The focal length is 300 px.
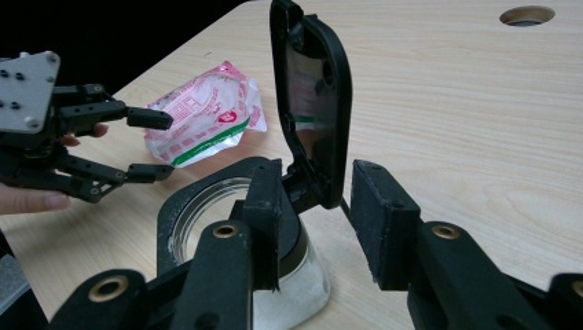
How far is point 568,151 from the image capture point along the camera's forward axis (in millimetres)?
214

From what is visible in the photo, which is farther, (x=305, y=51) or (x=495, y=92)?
(x=495, y=92)

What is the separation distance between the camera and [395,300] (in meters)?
0.18

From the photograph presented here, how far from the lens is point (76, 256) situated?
11.21 inches

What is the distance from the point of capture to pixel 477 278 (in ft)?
0.18

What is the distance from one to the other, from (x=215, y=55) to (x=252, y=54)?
81mm

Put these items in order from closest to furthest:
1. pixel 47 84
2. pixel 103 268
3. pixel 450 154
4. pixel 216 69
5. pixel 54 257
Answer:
pixel 47 84
pixel 450 154
pixel 103 268
pixel 54 257
pixel 216 69

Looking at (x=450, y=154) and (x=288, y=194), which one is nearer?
(x=288, y=194)

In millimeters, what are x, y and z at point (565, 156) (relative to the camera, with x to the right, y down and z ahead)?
(196, -6, 212)

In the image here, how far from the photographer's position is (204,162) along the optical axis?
12.73 inches

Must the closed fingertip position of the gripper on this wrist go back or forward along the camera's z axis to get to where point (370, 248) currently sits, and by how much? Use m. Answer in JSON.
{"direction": "back", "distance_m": 0.028}

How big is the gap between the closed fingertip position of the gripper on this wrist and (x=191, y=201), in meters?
0.09

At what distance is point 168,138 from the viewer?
1.023ft

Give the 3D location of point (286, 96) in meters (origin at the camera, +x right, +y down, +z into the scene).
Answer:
(-0.002, -0.035, 0.154)

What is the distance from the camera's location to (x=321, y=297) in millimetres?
177

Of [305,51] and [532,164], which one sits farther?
[532,164]

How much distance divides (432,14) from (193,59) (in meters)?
0.39

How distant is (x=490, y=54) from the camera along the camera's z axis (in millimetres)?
312

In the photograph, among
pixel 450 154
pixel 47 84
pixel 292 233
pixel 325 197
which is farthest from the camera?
pixel 450 154

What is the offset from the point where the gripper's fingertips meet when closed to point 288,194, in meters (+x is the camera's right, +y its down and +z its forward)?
(-0.010, 0.009, 0.042)

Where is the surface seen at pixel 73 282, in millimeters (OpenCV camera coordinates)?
(-194, 105, 264)

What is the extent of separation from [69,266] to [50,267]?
24mm

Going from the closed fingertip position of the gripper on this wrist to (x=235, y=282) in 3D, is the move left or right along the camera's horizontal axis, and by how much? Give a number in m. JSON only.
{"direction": "left", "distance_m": 0.019}

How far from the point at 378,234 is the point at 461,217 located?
156 mm

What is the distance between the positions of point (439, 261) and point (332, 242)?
16.2 cm

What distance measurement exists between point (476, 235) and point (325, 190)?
147 millimetres

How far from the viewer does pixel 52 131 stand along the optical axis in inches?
9.10
